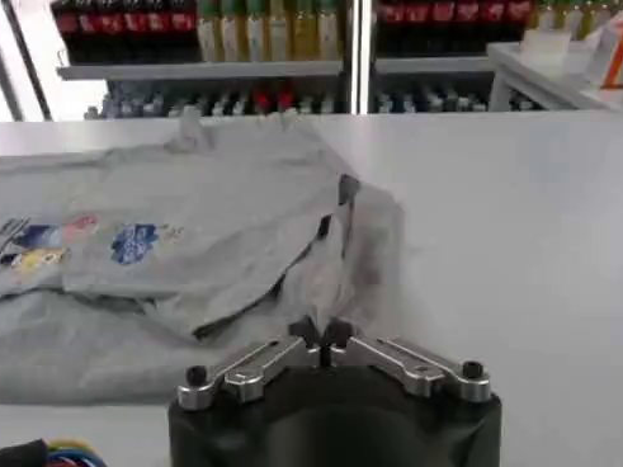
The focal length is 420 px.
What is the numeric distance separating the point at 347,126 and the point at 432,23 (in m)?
0.864

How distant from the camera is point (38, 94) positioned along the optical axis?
1265 millimetres

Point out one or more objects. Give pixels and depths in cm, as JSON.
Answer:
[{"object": "shirt", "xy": [155, 255], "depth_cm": 30.8}]

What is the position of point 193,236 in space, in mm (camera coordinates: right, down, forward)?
(-93, 3, 332)

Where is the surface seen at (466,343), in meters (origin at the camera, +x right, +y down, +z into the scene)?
(0.091, 0.065, 0.246)

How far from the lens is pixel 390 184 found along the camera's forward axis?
423 mm

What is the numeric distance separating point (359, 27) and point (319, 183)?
0.880 m

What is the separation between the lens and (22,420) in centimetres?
21.6

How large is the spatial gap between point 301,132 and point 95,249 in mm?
294

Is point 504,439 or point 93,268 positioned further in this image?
point 93,268

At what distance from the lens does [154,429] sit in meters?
0.209

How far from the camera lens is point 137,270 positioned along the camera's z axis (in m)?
0.295

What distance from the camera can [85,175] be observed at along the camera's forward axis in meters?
0.453

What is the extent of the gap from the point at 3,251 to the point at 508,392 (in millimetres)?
366

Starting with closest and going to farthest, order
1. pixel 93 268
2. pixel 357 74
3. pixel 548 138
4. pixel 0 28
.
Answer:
pixel 93 268 < pixel 548 138 < pixel 357 74 < pixel 0 28

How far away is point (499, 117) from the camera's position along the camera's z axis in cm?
59.3

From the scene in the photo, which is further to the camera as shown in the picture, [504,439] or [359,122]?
[359,122]

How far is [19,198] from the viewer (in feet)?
1.362
